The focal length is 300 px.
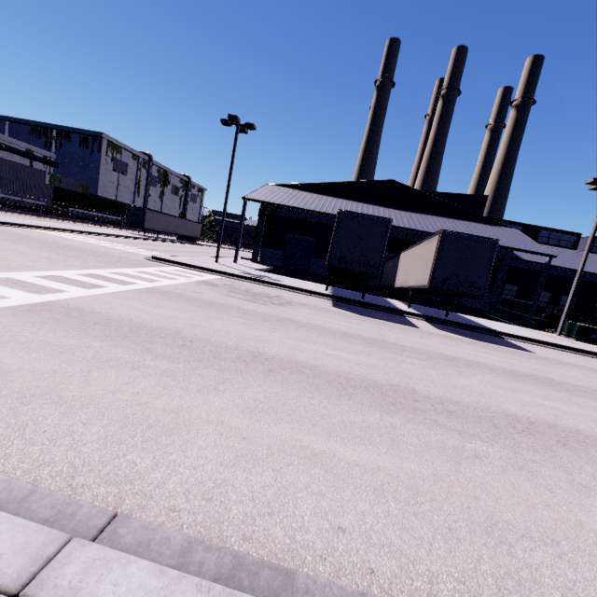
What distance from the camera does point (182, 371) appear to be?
4719mm

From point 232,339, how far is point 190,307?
2.73 metres

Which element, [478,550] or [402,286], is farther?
[402,286]

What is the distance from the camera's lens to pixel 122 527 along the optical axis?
209cm

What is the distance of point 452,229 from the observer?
24.6 metres

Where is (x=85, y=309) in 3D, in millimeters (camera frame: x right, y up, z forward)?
(-4812, -242, 6738)

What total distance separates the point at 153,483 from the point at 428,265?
588 inches

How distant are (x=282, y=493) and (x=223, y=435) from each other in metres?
0.99

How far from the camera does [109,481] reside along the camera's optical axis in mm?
2514

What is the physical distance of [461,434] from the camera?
4539 mm

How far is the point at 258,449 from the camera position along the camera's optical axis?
3291mm

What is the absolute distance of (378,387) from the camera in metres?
5.68

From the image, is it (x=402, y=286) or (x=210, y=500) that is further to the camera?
(x=402, y=286)

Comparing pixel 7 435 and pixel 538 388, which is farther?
pixel 538 388

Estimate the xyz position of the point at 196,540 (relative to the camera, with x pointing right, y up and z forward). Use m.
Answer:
(-0.72, -1.71, 2.11)

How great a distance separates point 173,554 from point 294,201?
83.4 feet

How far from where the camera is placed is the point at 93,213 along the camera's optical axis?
45.7 m

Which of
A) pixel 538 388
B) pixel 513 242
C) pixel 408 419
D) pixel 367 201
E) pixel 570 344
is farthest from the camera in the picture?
pixel 367 201

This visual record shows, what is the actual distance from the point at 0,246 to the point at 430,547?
56.3 ft

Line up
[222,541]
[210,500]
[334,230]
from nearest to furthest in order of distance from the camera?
[222,541] < [210,500] < [334,230]

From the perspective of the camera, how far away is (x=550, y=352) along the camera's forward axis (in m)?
14.1

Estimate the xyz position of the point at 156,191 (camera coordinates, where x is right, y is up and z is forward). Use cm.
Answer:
(-3401, 2554, 7138)

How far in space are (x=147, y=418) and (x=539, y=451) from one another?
18.3ft
